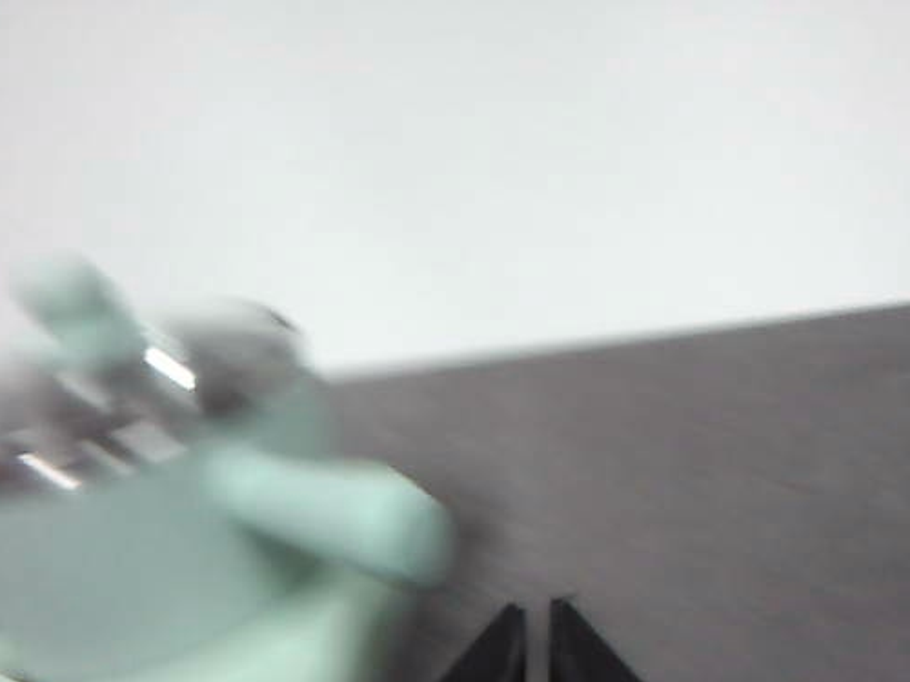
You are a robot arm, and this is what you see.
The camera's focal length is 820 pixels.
- How should I move, left or right, to get my gripper in line with the lid seen at (6,431)? Answer in a sentence.
- Aligning the TCP with the lid seen at (6,431) requires a shift to the left.
